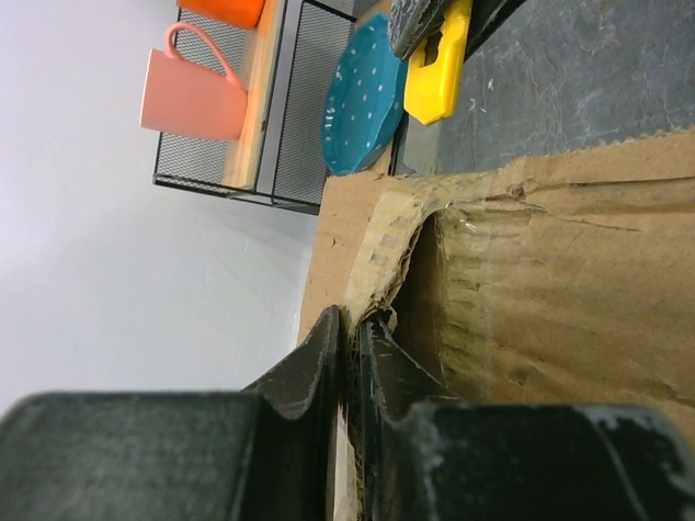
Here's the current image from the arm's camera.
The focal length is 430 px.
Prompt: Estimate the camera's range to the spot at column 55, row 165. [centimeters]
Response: The depth is 56.6 cm.

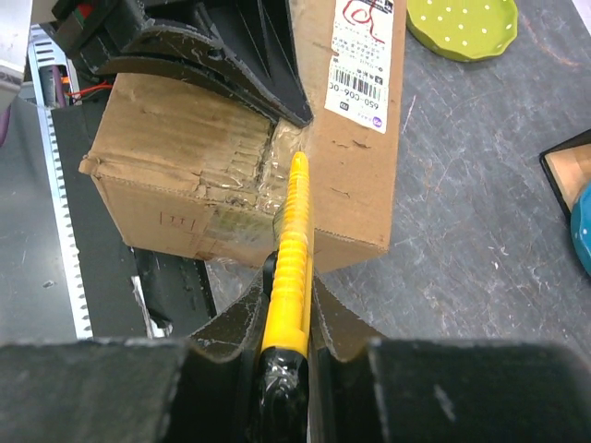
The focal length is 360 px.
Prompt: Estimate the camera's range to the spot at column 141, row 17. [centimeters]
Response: The depth is 13.2 cm.

